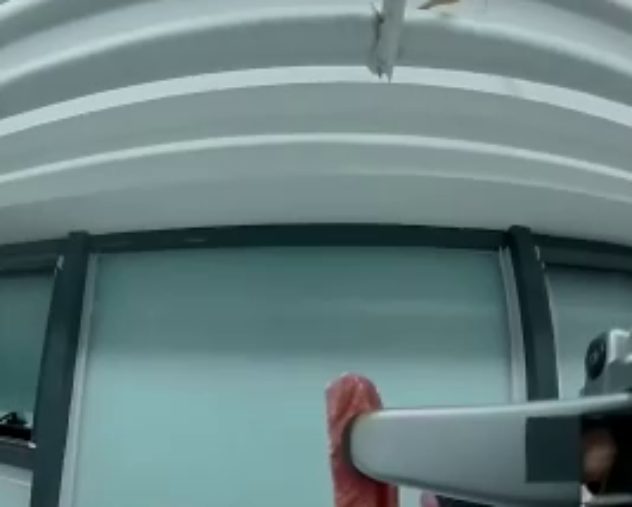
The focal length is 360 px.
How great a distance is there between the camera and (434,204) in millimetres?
1266

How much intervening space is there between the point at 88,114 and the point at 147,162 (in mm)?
247

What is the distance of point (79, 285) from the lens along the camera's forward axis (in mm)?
1160

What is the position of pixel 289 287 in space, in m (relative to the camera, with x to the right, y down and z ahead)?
(-0.087, 0.117, 1.271)

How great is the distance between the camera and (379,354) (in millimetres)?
1198

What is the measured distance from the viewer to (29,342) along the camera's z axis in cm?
119.1

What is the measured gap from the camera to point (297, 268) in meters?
1.304

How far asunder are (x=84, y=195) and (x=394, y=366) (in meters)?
1.162

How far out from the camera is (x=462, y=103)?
1.072 meters

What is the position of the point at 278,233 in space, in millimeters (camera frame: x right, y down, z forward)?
(-131, -73, 1314)

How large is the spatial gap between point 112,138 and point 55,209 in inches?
13.00

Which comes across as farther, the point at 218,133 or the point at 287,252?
the point at 287,252

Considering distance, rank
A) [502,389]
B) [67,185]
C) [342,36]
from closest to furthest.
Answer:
[342,36]
[67,185]
[502,389]

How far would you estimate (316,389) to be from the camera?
1.123 m

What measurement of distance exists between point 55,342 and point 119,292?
31.5cm

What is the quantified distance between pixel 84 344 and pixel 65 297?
0.200 meters

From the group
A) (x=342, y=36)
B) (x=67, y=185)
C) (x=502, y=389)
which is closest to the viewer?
(x=342, y=36)

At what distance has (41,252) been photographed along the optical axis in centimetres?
118.6

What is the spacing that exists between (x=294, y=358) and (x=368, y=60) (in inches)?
34.96

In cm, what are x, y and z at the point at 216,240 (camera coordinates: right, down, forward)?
(-35.1, -5.5, 128.4)

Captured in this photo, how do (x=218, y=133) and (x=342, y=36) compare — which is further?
(x=218, y=133)

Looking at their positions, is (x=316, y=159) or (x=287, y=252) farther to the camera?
(x=287, y=252)

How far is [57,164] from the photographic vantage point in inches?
42.09
